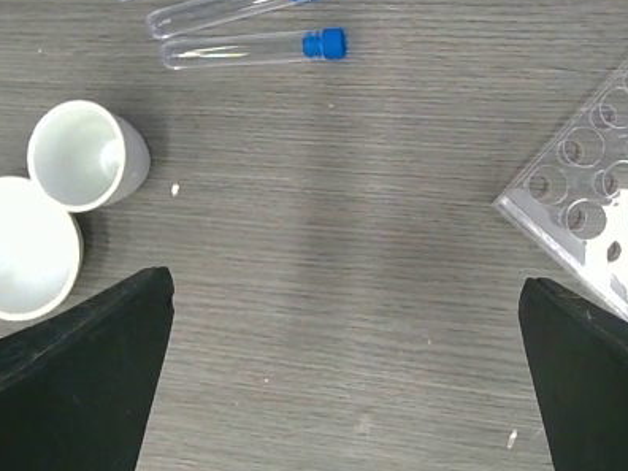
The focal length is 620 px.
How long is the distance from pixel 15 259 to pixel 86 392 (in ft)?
0.700

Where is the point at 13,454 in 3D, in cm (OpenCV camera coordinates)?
(-4.0, 2.9, 8.5)

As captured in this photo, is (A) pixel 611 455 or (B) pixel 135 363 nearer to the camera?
(A) pixel 611 455

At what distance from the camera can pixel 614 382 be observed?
0.094m

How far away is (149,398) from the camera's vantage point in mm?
140

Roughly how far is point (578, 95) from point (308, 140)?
116 mm

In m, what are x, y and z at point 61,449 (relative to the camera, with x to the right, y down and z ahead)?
(-0.039, 0.033, 0.098)

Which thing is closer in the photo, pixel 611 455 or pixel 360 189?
pixel 611 455

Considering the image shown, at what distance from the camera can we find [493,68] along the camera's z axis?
255 millimetres

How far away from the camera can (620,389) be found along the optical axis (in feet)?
0.302

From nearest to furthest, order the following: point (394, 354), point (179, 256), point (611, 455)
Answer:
point (611, 455) → point (394, 354) → point (179, 256)

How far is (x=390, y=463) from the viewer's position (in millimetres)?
275

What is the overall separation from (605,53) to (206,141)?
0.176 metres

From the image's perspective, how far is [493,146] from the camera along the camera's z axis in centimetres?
25.7

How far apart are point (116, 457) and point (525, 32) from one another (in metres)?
0.221

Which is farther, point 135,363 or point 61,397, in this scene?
point 135,363

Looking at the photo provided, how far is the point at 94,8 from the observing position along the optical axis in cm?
29.5

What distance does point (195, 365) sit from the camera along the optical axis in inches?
11.57

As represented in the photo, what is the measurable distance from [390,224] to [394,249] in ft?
0.036

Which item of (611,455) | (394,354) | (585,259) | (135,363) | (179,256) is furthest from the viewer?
(179,256)

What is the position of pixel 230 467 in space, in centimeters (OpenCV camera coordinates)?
(-3.8, 10.7, 29.3)

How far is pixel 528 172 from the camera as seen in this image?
0.254 m
